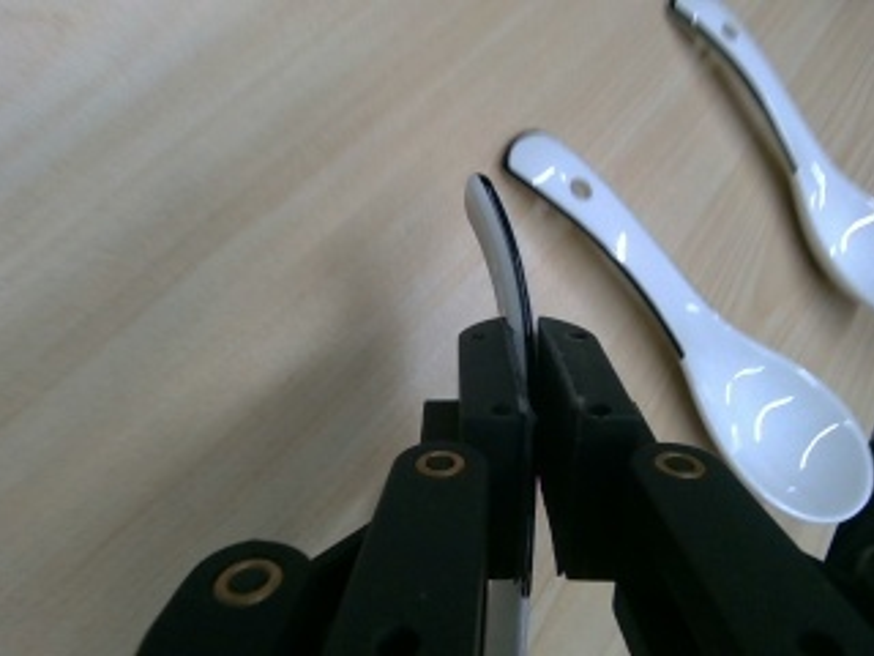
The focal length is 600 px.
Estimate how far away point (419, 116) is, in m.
0.14
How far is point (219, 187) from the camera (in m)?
0.12
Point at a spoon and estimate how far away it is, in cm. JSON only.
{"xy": [790, 438], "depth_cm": 16.1}
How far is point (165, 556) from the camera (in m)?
0.10
